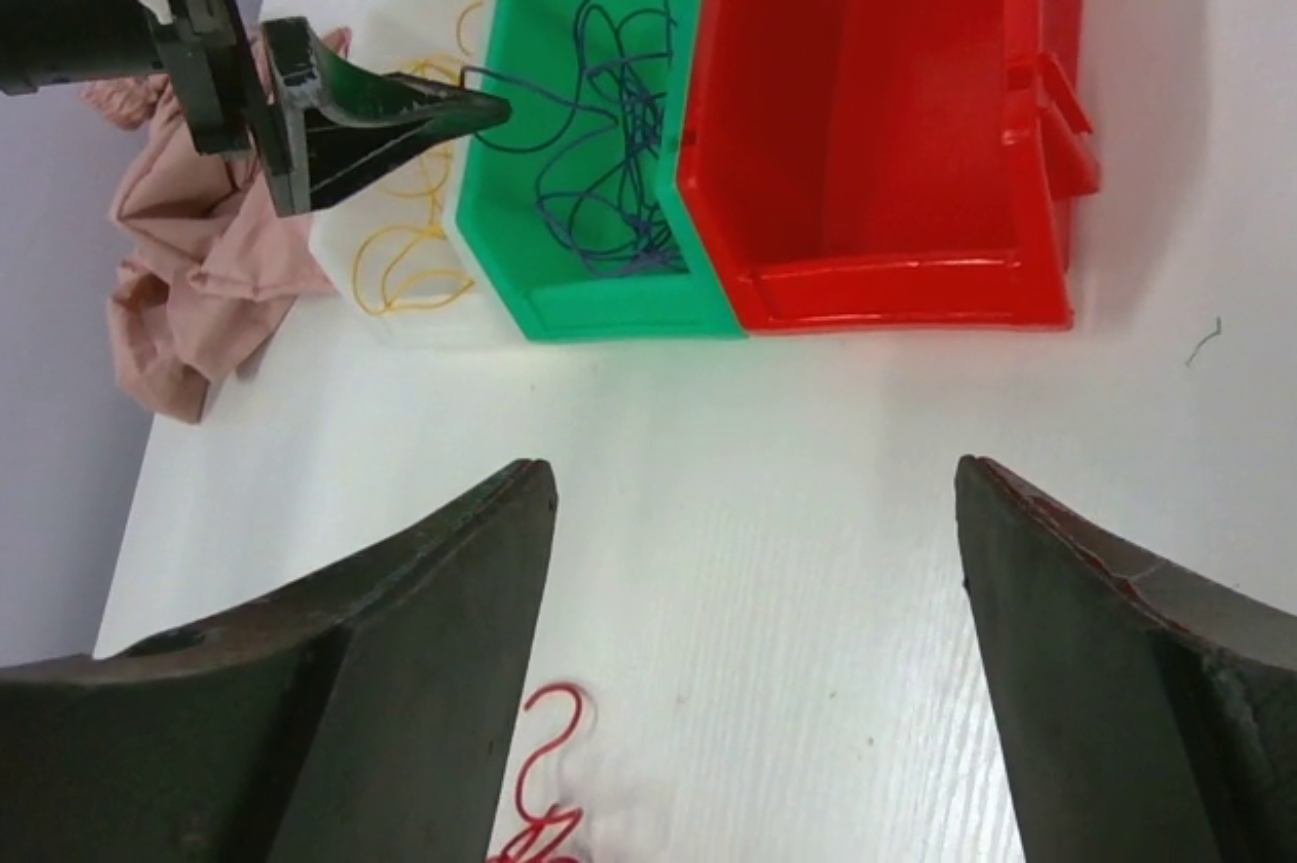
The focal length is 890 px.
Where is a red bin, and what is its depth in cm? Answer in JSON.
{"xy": [886, 165], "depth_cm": 34.5}
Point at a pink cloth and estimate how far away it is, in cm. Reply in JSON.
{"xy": [220, 268], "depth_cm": 57.9}
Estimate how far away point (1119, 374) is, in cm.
28.2
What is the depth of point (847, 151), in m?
0.358
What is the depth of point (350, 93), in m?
0.246
